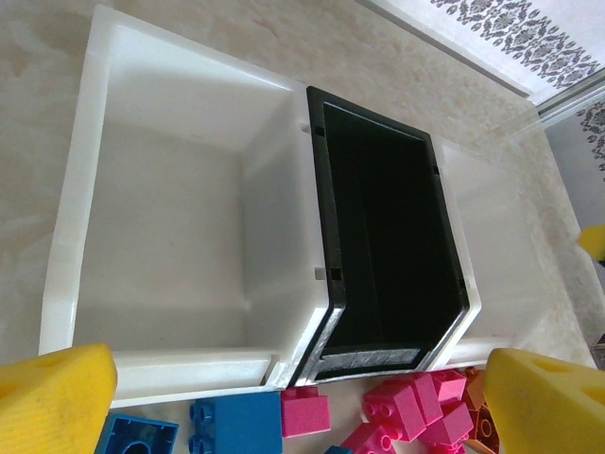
Horizontally speaking, is the blue block at (x=242, y=423) between the small pink brick at (x=452, y=427) and the right edge of the image?
no
Drawing a vertical line through the small pink brick at (x=452, y=427), how many of the blue block at (x=242, y=423) and the small pink brick at (x=452, y=427) lie strictly to its right in the picture: one or none?
none
